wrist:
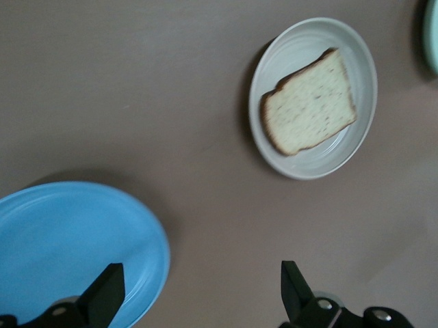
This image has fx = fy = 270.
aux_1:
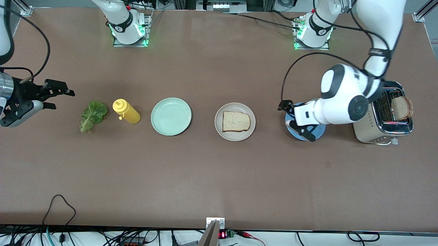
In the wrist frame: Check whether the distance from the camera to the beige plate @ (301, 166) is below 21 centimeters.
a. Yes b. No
b.
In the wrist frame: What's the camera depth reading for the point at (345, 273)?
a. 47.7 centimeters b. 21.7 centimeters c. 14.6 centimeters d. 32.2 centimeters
a.
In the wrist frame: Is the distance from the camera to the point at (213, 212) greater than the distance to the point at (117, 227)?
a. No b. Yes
b.
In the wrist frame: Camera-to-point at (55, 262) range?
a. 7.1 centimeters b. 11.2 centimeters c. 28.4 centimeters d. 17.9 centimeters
c.
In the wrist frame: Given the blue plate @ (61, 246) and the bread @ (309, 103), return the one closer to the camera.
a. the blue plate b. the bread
a.
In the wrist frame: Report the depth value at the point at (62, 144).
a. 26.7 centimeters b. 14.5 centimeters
a.
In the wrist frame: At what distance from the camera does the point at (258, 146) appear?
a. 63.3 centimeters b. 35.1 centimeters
b.
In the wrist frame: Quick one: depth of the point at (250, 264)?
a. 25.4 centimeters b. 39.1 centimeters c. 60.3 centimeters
b.
